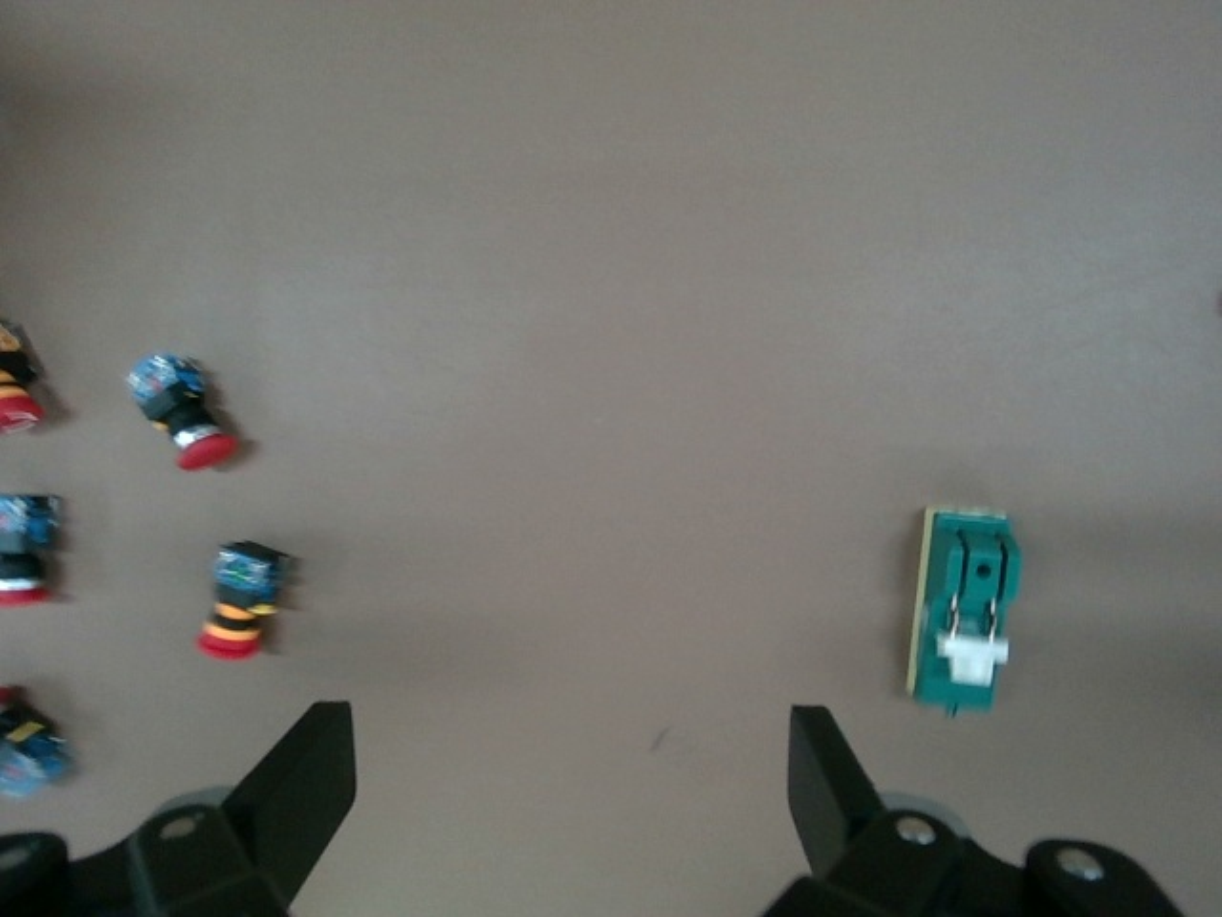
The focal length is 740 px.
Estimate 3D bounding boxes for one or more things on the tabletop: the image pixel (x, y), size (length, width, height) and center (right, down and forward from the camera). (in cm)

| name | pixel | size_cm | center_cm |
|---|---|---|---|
| teal plastic device | [970, 560] | [12.3, 4.8, 5.0] | [21.2, 9.2, 45.0] |

